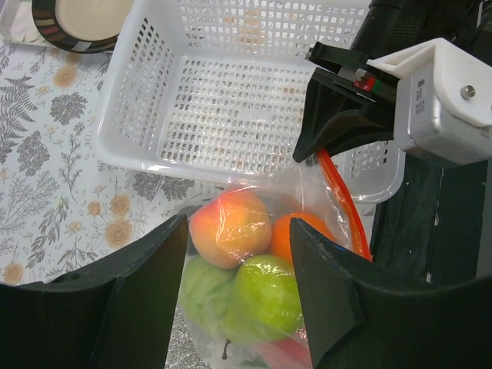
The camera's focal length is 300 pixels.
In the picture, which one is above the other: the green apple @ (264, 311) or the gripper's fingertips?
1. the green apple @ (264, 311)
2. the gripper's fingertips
2
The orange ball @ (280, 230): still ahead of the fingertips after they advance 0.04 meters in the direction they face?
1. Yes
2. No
1
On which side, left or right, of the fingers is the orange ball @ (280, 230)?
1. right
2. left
1
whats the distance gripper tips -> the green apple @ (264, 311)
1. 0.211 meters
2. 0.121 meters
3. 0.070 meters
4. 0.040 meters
2
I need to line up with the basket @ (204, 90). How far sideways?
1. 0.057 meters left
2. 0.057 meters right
1
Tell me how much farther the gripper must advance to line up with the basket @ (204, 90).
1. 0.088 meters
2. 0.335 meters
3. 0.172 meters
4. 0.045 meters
2
